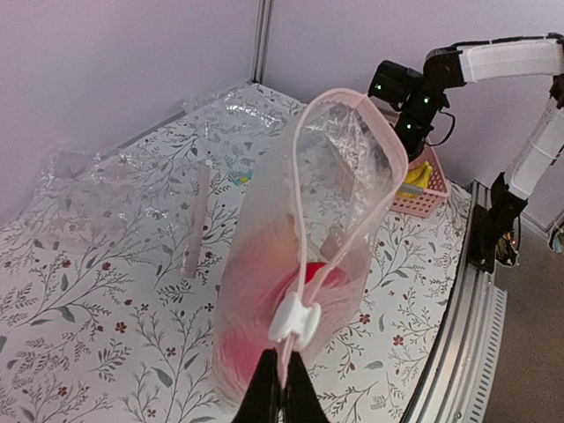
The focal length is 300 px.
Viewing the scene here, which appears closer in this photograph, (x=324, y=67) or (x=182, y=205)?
(x=182, y=205)

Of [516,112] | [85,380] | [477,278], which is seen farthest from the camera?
[516,112]

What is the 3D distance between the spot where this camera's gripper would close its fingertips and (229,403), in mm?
278

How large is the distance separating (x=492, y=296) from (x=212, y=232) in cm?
53.5

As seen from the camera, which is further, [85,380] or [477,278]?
[477,278]

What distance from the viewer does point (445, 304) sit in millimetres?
444

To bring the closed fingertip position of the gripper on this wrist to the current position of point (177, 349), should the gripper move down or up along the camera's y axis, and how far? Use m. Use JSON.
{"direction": "down", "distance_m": 0.133}

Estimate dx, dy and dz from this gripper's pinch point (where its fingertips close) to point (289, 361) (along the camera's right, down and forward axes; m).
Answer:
(0.003, -0.006, -0.012)

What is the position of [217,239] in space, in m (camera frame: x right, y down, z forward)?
(-0.099, 0.051, 0.474)

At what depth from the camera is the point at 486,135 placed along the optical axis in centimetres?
63.0

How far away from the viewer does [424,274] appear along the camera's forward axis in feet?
1.582

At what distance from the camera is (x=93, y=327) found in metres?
0.340

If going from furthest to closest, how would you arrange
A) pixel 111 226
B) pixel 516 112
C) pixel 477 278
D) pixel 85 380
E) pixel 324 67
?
pixel 324 67
pixel 516 112
pixel 477 278
pixel 111 226
pixel 85 380

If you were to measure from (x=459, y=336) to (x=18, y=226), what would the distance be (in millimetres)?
801

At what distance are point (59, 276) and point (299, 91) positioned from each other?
2.622ft

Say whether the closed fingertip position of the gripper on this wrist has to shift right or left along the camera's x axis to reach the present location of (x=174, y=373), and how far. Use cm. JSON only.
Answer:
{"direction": "left", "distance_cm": 13.2}

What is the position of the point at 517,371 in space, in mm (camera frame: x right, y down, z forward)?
(420, 288, 357)

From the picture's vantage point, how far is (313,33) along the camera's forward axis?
74.1cm

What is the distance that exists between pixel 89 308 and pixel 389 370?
43.6 centimetres

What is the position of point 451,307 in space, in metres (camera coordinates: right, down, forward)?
(0.297, 0.171, 0.441)

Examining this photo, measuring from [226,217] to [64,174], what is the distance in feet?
1.092

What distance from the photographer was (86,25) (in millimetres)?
389

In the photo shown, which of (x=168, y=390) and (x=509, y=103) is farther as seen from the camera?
(x=509, y=103)

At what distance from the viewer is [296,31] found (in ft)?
2.498

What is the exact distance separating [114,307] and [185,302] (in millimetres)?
106

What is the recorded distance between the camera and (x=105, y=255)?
1.371 feet

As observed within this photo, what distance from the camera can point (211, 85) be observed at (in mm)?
774
